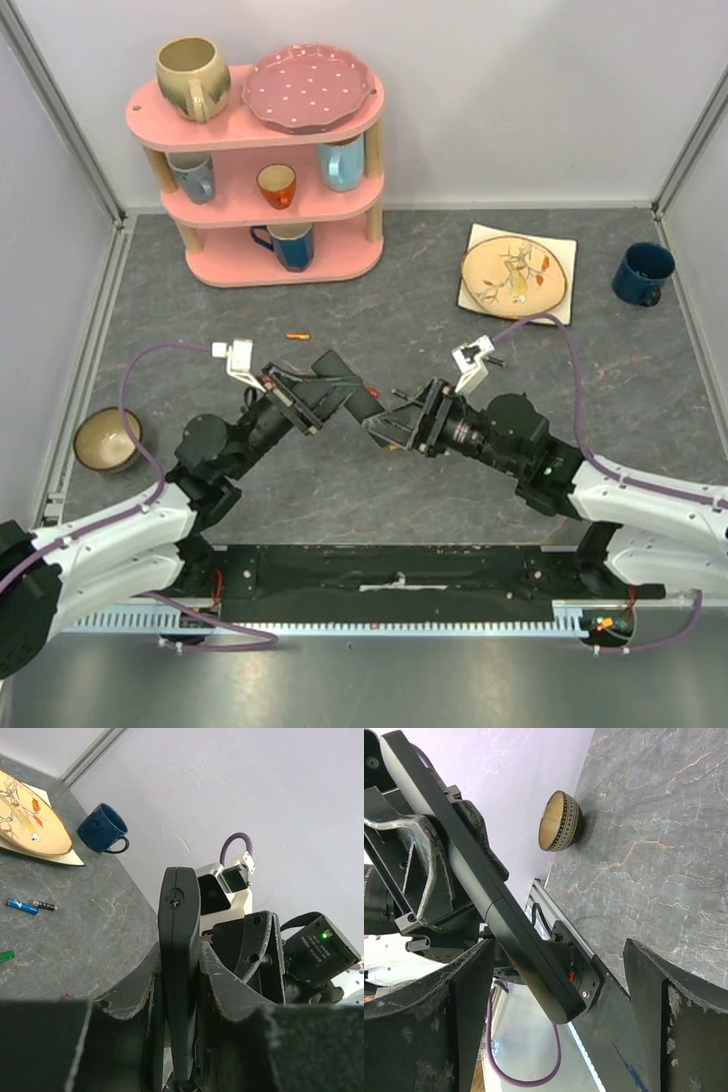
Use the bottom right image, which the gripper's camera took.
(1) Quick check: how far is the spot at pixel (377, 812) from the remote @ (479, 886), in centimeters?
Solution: 10.9 cm
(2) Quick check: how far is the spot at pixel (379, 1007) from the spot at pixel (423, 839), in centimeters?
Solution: 7.6 cm
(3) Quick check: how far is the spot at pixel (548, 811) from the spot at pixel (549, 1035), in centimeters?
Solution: 41.6 cm
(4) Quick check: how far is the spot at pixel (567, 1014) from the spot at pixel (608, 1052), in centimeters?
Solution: 30.8 cm
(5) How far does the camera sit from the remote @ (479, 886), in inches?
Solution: 4.9 in
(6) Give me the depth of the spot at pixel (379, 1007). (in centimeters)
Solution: 7.4 cm
